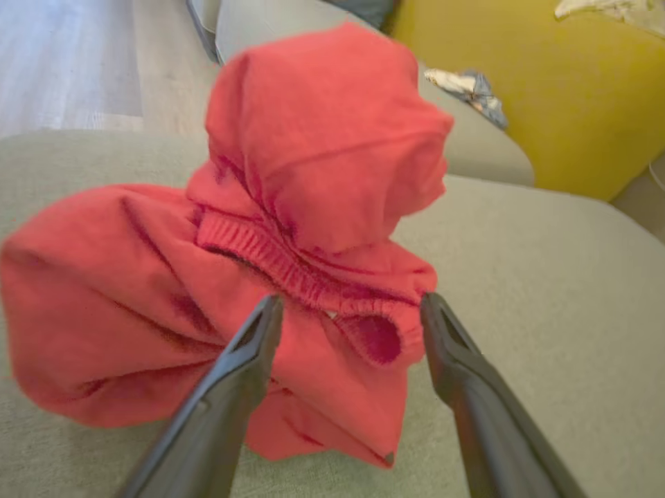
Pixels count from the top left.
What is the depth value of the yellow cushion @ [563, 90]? Approximately 77.5 cm.
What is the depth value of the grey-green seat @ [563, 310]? Approximately 32.3 cm.
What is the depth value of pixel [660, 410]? Approximately 26.8 cm.
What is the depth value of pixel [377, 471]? Approximately 16.9 cm.
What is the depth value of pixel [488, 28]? Approximately 90.6 cm.
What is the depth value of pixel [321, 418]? Approximately 15.3 cm.
